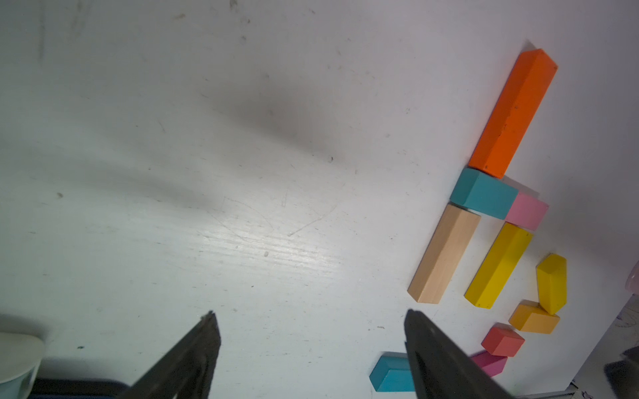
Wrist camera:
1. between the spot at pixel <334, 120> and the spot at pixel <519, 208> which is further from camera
The spot at pixel <519, 208> is the farther one.
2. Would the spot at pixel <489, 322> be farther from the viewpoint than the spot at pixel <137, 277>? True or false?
True
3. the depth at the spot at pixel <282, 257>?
Approximately 0.162 metres.
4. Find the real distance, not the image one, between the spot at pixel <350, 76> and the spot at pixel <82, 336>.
It comes to 0.221 metres.
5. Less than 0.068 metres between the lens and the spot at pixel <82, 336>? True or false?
False
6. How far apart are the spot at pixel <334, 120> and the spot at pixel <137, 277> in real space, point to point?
Looks like 0.151 metres.
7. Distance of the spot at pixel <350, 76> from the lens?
0.138 metres from the camera.
